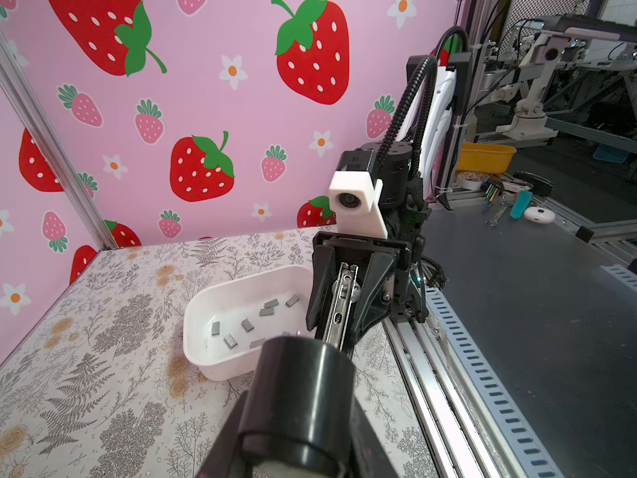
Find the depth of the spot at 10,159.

Its depth is about 537 mm.

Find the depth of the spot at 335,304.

Its depth is about 229 mm.

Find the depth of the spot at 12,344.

Its depth is about 488 mm.

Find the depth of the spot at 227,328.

Its depth is about 494 mm.

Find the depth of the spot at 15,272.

Its depth is about 514 mm.

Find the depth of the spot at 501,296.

Its depth is about 540 mm.

